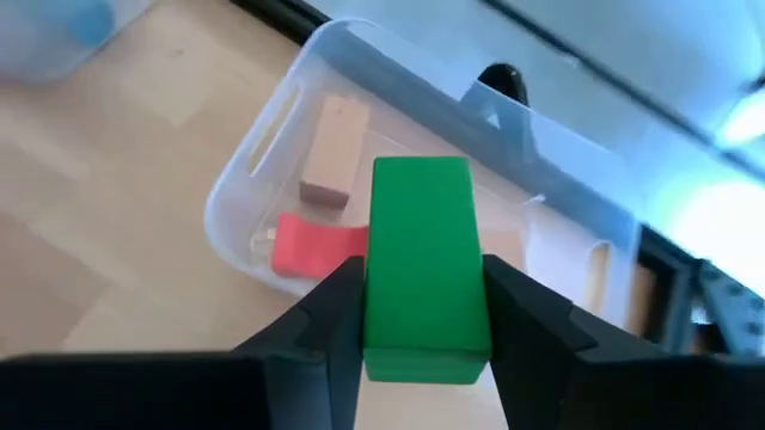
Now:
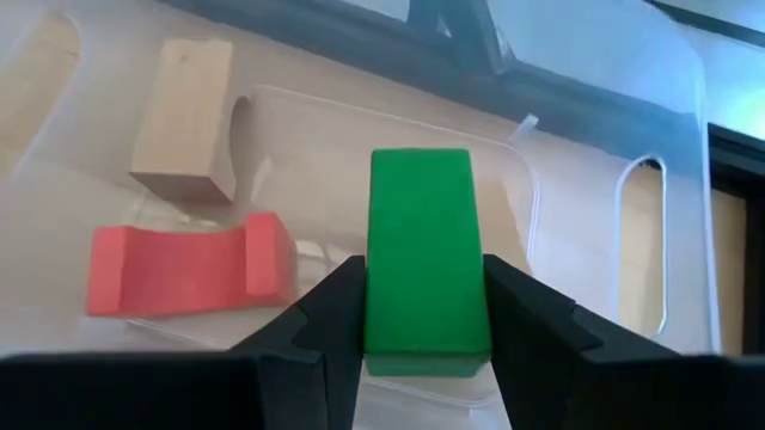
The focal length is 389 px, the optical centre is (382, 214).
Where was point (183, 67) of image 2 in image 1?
[338, 117]
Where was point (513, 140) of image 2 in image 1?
[526, 205]
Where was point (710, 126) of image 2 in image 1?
[641, 226]
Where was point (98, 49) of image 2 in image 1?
[259, 77]
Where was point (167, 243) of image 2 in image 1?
[314, 231]
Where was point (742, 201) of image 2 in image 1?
[655, 275]
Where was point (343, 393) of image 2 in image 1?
on the gripper
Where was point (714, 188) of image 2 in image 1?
[640, 264]
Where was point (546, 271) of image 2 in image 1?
hidden
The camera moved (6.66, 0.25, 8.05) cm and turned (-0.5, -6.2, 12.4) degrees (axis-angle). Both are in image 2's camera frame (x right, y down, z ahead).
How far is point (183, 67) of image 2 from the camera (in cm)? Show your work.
In image 1: (338, 117)
Lens distortion: small
Without the rotation = (338, 117) rotated by (0.5, 6.2, -12.4) degrees = (360, 121)
Shift in x = 360 - 183 = 177 px
Pixels from centre = 360 - 382 = -22 px
Depth = (focal length · move right - pixels from centre · move ahead) / shift = (389 · 6.66 - (-22) · 8.05) / 177 = (2590.74 - (-177.1)) / 177 = 2767.84 / 177 = 15.6 cm
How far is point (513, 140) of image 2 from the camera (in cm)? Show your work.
In image 1: (526, 205)
Lens distortion: small
Without the rotation = (526, 205) rotated by (0.5, 6.2, -12.4) degrees = (570, 164)
Shift in x = 570 - 513 = 57 px
Pixels from centre = 570 - 382 = 188 px
Depth = (focal length · move right - pixels from centre · move ahead) / shift = (389 · 6.66 - 188 · 8.05) / 57 = (2590.74 - 1513.4) / 57 = 1077.34 / 57 = 18.9 cm
